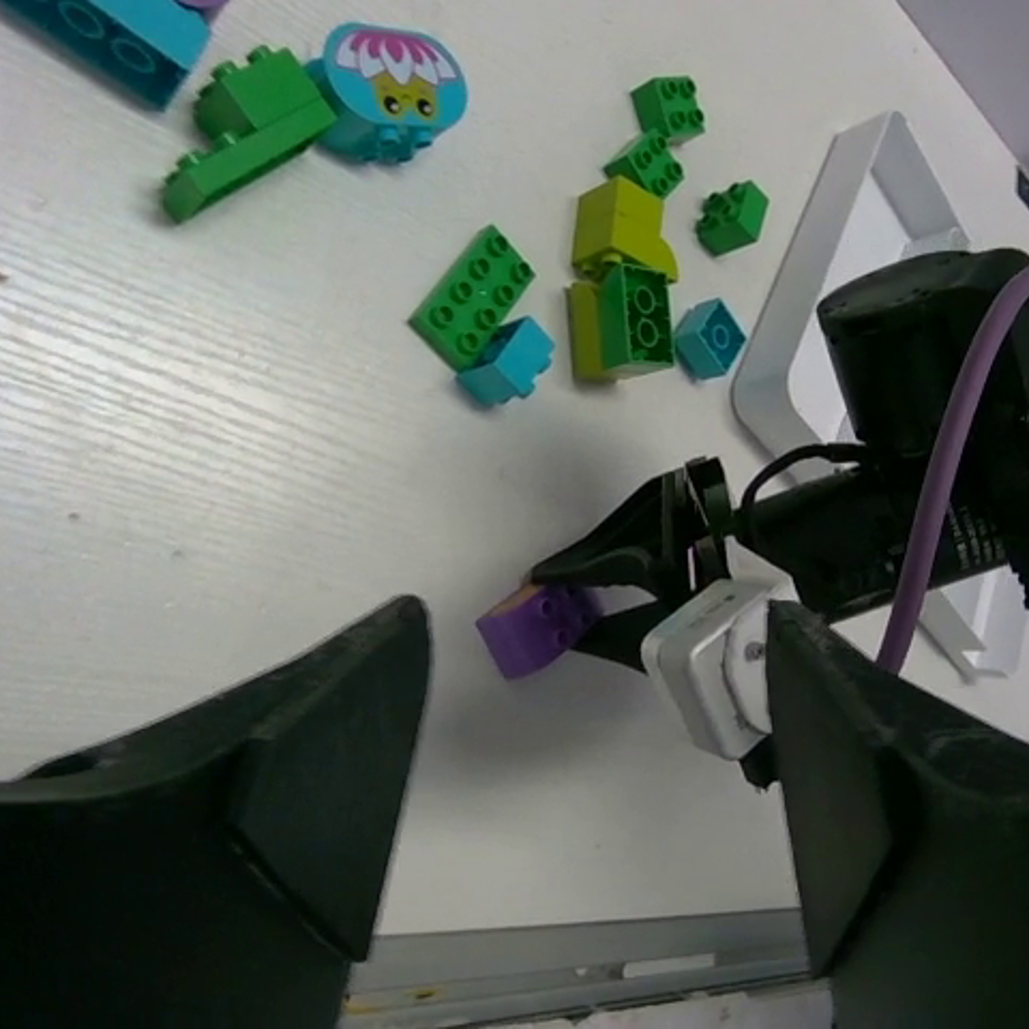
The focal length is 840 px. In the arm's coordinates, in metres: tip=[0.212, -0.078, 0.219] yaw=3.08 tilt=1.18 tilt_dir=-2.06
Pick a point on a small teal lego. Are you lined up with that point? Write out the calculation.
Small teal lego: at (519, 352)
Where the gripper would land, going straight down: (191, 618)
Gap right in the image ≈ 0.115 m
Gap up in the image ≈ 0.114 m
Image right, in the arm's axes = (cos(yaw), sin(yaw)) = (cos(3.08), sin(3.08)) = (-0.998, 0.062)
Image up, in the arm's axes = (-sin(yaw), cos(yaw)) = (-0.062, -0.998)
Move = gap right × image right + gap up × image up = 0.115 × (-0.998, 0.062) + 0.114 × (-0.062, -0.998) = (-0.122, -0.107) m
Goal = tip + move = (0.212, -0.078) + (-0.122, -0.107) = (0.090, -0.185) m
Distance to move = √((-0.122)² + (-0.107)²) = 0.162 m
Lined up (within 0.02 m)? 0.162 ≥ 0.02, so no
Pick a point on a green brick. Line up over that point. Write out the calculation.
Green brick: at (648, 161)
Where the gripper would land, going straight down: (191, 618)
Gap right in the image ≈ 0.201 m
Gap up in the image ≈ 0.239 m
Image right, in the arm's axes = (cos(yaw), sin(yaw)) = (cos(3.08), sin(3.08)) = (-0.998, 0.062)
Image up, in the arm's axes = (-sin(yaw), cos(yaw)) = (-0.062, -0.998)
Move = gap right × image right + gap up × image up = 0.201 × (-0.998, 0.062) + 0.239 × (-0.062, -0.998) = (-0.215, -0.226) m
Goal = tip + move = (0.212, -0.078) + (-0.215, -0.226) = (-0.003, -0.304) m
Distance to move = √((-0.215)² + (-0.226)²) = 0.312 m
Lined up before moving (within 0.02 m)? 0.312 ≥ 0.02, so no
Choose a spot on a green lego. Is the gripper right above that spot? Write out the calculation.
Green lego: at (457, 320)
Where the gripper would land, going straight down: (191, 618)
Gap right in the image ≈ 0.097 m
Gap up in the image ≈ 0.130 m
Image right, in the arm's axes = (cos(yaw), sin(yaw)) = (cos(3.08), sin(3.08)) = (-0.998, 0.062)
Image up, in the arm's axes = (-sin(yaw), cos(yaw)) = (-0.062, -0.998)
Move = gap right × image right + gap up × image up = 0.097 × (-0.998, 0.062) + 0.130 × (-0.062, -0.998) = (-0.105, -0.124) m
Goal = tip + move = (0.212, -0.078) + (-0.105, -0.124) = (0.107, -0.202) m
Distance to move = √((-0.105)² + (-0.124)²) = 0.162 m
Lined up (within 0.02 m)? 0.162 ≥ 0.02, so no
